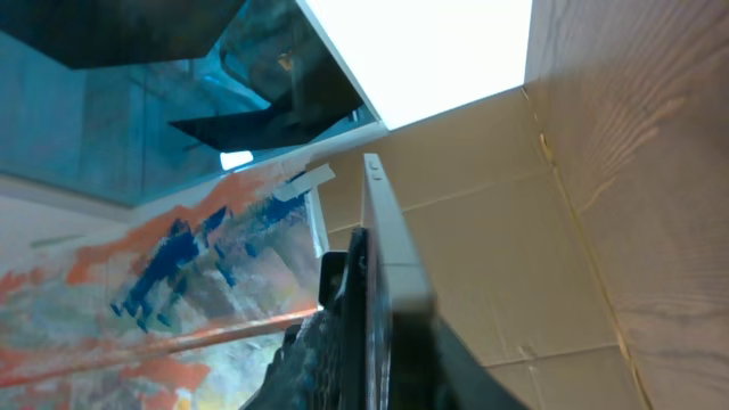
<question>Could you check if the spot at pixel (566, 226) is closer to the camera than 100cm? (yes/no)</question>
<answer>yes</answer>
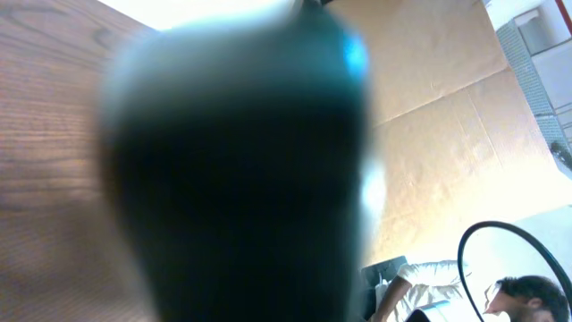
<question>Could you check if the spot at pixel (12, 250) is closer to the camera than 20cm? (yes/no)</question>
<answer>no</answer>
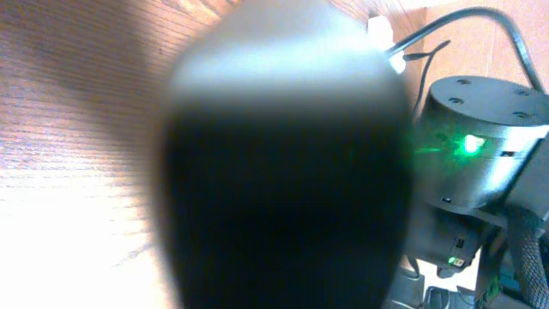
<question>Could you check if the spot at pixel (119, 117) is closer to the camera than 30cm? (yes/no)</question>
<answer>yes</answer>
